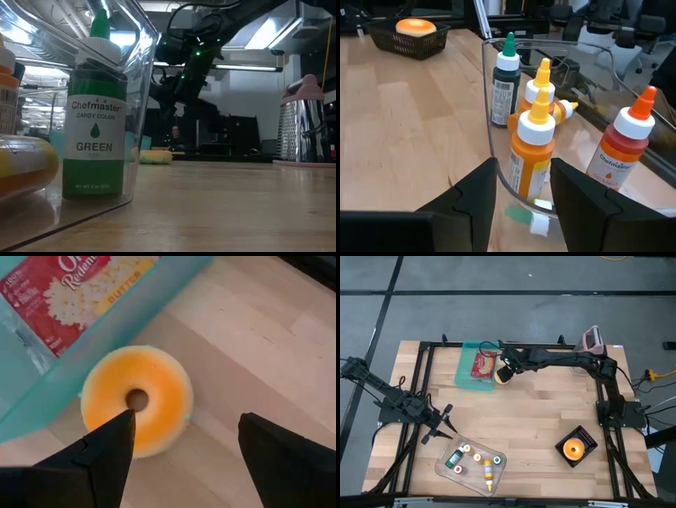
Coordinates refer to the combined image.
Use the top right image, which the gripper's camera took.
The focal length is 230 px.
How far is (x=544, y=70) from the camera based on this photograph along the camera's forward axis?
206mm

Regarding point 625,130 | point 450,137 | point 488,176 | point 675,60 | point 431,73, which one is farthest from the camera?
point 675,60

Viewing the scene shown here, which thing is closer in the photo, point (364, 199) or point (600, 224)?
point (600, 224)

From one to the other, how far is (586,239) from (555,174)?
1.22 inches

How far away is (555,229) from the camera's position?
210 mm

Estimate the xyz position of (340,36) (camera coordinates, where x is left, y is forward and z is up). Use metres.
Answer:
(0.428, 0.564, 0.230)

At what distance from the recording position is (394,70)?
437mm

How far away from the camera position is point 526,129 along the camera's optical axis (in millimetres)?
166

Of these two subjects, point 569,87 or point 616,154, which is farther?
point 569,87

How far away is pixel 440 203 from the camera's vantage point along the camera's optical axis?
2.44 inches

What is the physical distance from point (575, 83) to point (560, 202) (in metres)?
0.329

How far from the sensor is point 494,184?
88mm

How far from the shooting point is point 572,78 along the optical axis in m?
0.391

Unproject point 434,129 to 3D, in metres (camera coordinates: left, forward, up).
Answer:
(0.101, 0.308, -0.004)

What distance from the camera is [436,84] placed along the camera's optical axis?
0.409m

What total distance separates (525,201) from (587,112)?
0.739 feet

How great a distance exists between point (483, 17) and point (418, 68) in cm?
30.7

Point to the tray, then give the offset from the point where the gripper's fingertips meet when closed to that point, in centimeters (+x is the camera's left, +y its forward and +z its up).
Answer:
[575,145], offset (-8.5, 20.2, -0.6)
